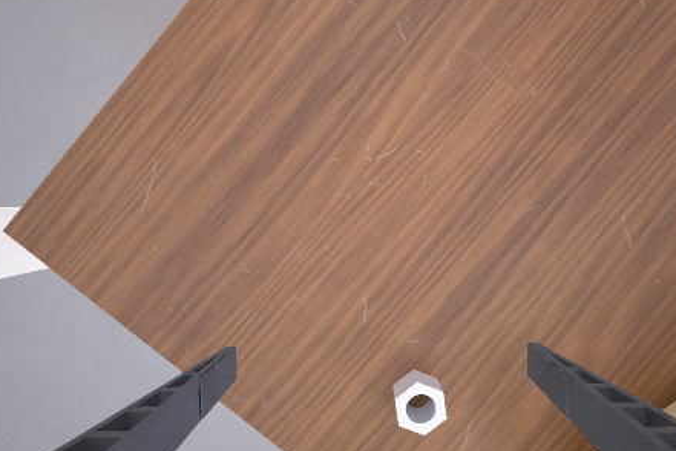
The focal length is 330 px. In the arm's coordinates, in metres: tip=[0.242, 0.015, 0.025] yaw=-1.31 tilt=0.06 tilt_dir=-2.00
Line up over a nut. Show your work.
Nut: pixel (423, 413)
Where the gripper would land: (371, 286)
Error right in the image ≈ 0.034 m
Error up in the image ≈ -0.089 m
Image right, in the arm's axes = (cos(yaw), sin(yaw)) = (cos(-1.31), sin(-1.31)) = (0.258, -0.966)
Image up, in the arm's axes = (-sin(yaw), cos(yaw)) = (0.966, 0.258)
Move = error right × image right + error up × image up = 0.034 × (0.258, -0.966) + (-0.089) × (0.966, 0.258) = (-0.077, -0.056) m
New position = tip + move = (0.242, 0.015) + (-0.077, -0.056) = (0.165, -0.041) m
Distance to move = √((-0.077)² + (-0.056)²) = 0.095 m
Lined up to begin with (within 0.02 m)? 0.095 ≥ 0.02, so no
